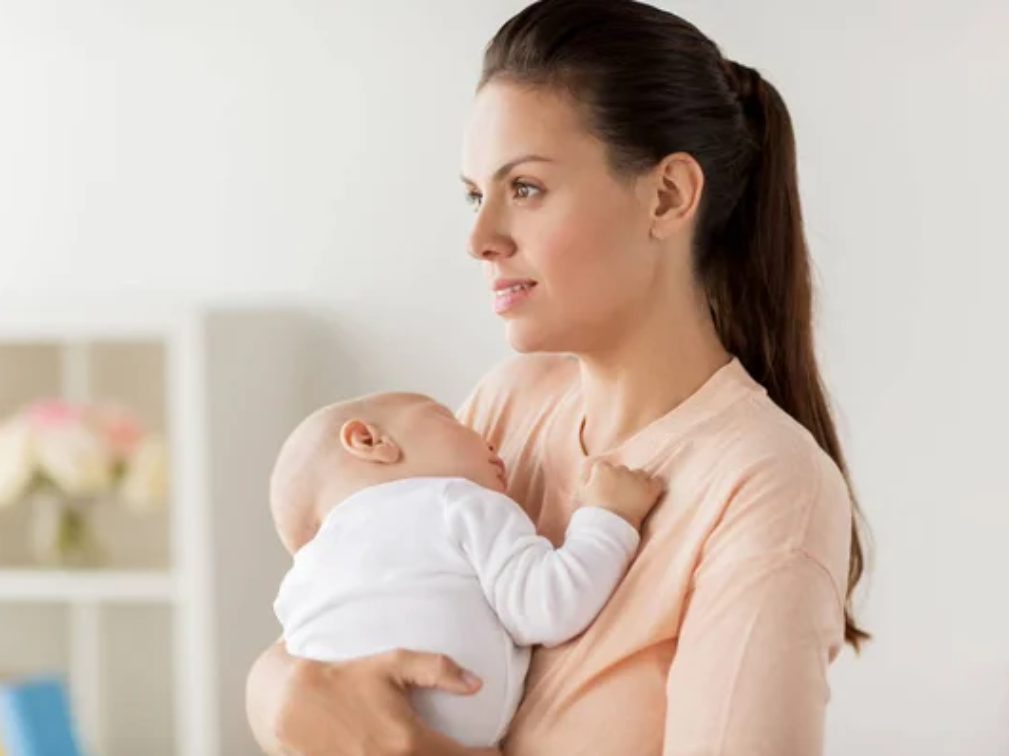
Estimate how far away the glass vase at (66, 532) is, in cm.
319.1
